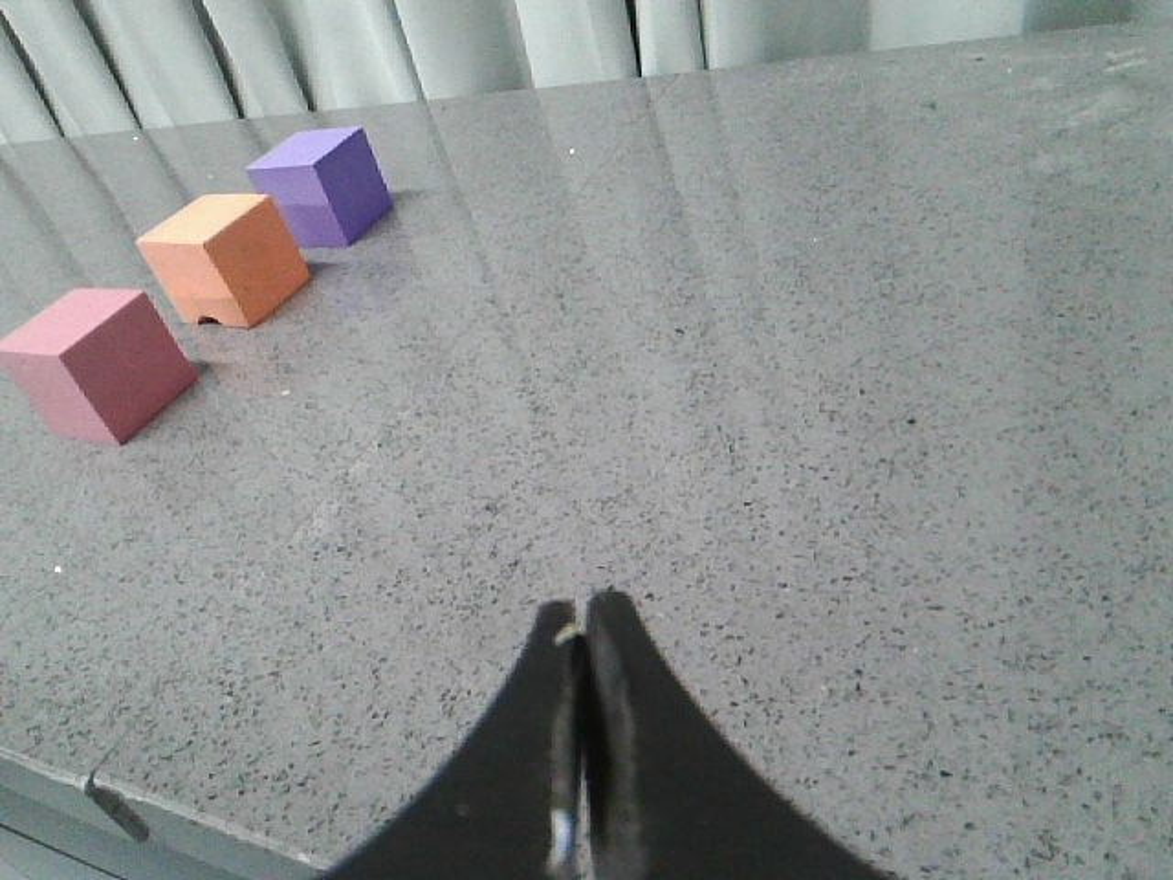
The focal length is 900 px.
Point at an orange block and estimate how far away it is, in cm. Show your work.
Position in the image: (226, 261)
Opposite edges: (191, 201), (263, 319)
Span in pixels = √((263 - 191)² + (319 - 201)²) = 138 px
Physical span ≈ 8.3 cm
Depth = focal length · physical span / span in pixels = 900 · 8.3 / 138 = 54.1 cm
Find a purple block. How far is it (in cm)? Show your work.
Position in the image: (323, 186)
Opposite edges: (291, 134), (361, 235)
Span in pixels = √((361 - 291)² + (235 - 134)²) = 123 px
Physical span ≈ 8.1 cm
Depth = focal length · physical span / span in pixels = 900 · 8.1 / 123 = 59.3 cm
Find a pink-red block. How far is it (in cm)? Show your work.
Position in the image: (98, 360)
Opposite edges: (35, 408), (162, 321)
Span in pixels = √((162 - 35)² + (408 - 321)²) = 154 px
Physical span ≈ 7.9 cm
Depth = focal length · physical span / span in pixels = 900 · 7.9 / 154 = 46.2 cm
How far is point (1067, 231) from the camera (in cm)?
42.2
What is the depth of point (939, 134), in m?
0.530
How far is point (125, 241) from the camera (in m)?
0.713
